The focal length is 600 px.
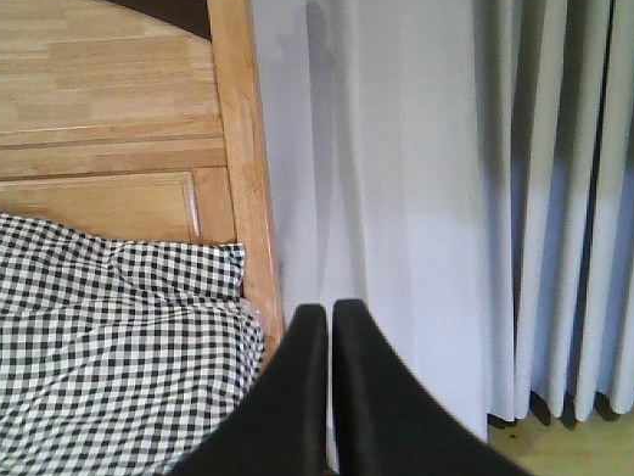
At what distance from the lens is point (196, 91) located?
1011 millimetres

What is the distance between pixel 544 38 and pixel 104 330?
0.929m

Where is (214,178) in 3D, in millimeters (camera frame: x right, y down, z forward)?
(-179, -105, 1058)

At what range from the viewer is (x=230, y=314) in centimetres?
87.9

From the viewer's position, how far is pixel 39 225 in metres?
1.064

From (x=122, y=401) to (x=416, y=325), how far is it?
58.7 centimetres

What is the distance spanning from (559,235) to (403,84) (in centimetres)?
46.9

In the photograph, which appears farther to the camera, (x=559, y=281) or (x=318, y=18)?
(x=559, y=281)

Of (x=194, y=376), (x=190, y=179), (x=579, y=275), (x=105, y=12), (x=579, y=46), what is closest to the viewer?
(x=194, y=376)

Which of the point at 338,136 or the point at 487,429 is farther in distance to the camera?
the point at 487,429

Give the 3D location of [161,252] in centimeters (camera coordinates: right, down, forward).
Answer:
(-24.1, 2.2, 94.7)

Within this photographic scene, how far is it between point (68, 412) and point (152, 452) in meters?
0.163

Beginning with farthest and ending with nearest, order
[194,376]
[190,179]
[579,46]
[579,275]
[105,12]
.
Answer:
[579,275]
[579,46]
[190,179]
[105,12]
[194,376]

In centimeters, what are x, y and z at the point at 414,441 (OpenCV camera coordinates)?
(1.2, 2.4, 7.4)

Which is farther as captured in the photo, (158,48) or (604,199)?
(604,199)

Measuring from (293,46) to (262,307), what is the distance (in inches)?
19.21

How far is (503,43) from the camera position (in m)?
1.122

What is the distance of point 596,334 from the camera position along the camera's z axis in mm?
1335

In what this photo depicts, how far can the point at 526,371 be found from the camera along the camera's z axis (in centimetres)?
135.9

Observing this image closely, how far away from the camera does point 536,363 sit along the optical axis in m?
1.409

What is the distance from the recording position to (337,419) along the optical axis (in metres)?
0.100

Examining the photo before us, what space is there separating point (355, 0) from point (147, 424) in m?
0.728

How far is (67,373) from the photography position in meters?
0.883
